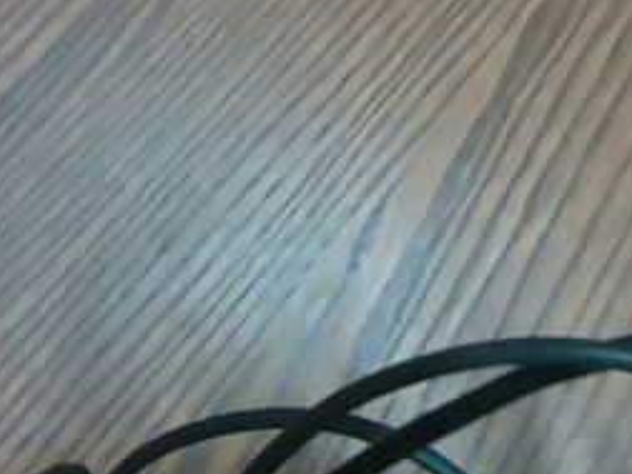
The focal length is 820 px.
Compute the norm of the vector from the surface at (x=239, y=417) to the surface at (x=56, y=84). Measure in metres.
0.104
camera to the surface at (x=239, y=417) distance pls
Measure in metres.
0.222
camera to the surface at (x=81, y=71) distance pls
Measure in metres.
0.244
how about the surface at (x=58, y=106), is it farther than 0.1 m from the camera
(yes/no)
Yes.
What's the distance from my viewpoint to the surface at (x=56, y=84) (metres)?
0.243
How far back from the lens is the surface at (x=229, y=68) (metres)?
0.245
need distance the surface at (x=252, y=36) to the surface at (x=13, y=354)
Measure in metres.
0.106
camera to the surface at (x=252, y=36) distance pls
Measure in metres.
0.247
